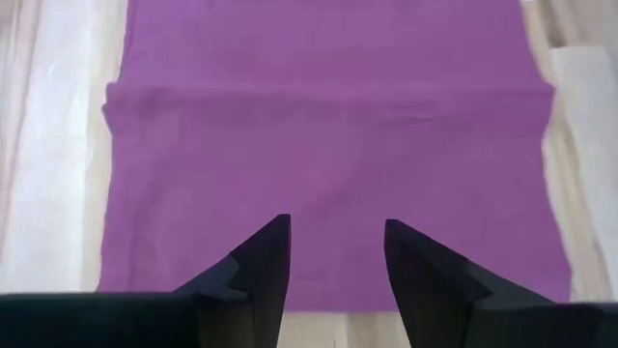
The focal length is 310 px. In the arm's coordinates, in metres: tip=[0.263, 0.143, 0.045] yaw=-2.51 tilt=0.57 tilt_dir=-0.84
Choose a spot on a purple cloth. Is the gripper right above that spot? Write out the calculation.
Purple cloth: at (344, 112)
Where the gripper would land: (336, 230)
Gap right in the image: about 0.005 m
Gap up in the image: about 0.061 m
Image right, in the arm's axes = (cos(yaw), sin(yaw)) = (cos(-2.51), sin(-2.51)) = (-0.807, -0.590)
Image up, in the arm's axes = (-sin(yaw), cos(yaw)) = (0.590, -0.807)
Move = gap right * image right + gap up * image up = 0.005 * (-0.807, -0.590) + 0.061 * (0.590, -0.807) = (0.032, -0.052) m
Goal = tip + move = (0.263, 0.143) + (0.032, -0.052) = (0.295, 0.091) m
Length of the move = sqrt(0.032^2 + (-0.052)^2) = 0.061 m
Lined up (within 0.02 m)? 0.061 >= 0.02, so no
